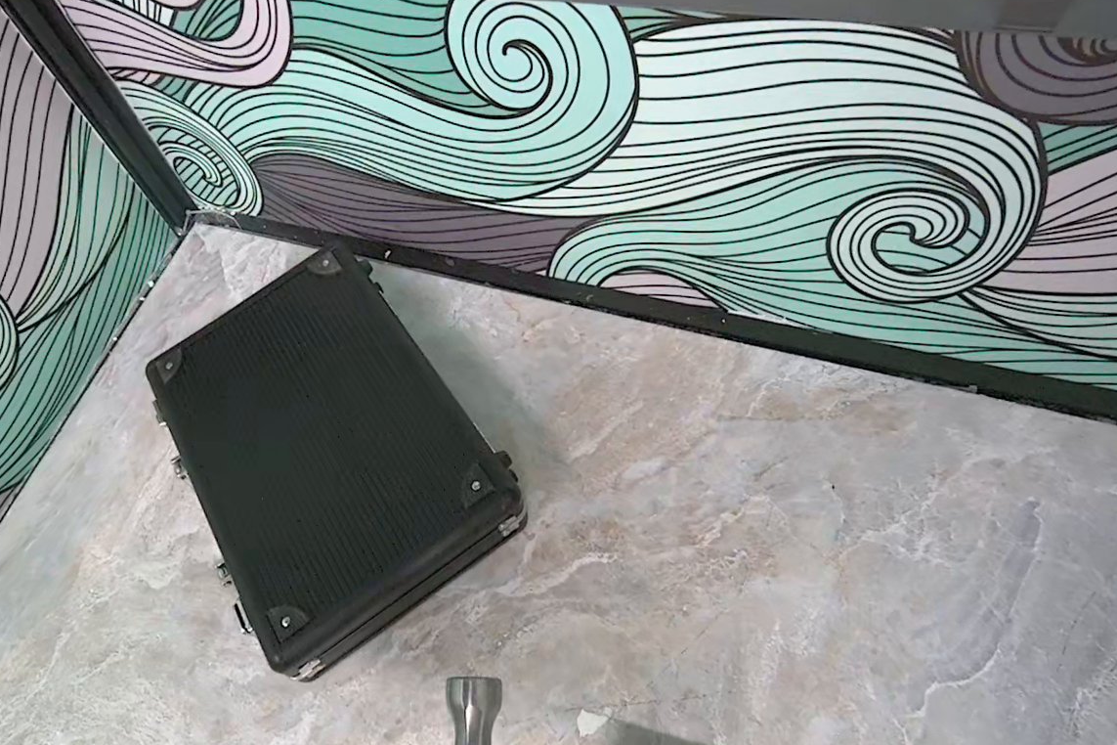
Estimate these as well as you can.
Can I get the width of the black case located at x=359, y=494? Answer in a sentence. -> The width across the black case located at x=359, y=494 works out to 206 mm.
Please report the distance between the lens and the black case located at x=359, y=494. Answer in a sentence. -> The camera's distance to the black case located at x=359, y=494 comes out to 491 mm.
